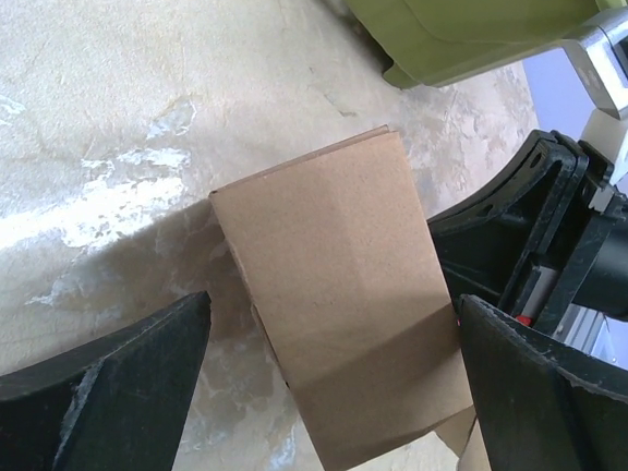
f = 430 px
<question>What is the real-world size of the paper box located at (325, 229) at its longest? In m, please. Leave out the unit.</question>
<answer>0.100</answer>
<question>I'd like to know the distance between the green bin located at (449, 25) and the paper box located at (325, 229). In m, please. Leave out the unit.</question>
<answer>0.212</answer>
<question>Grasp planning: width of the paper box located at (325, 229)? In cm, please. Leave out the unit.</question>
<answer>5.8</answer>
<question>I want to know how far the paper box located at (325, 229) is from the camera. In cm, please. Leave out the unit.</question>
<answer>12.7</answer>
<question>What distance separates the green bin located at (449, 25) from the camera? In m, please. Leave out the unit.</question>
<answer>0.275</answer>
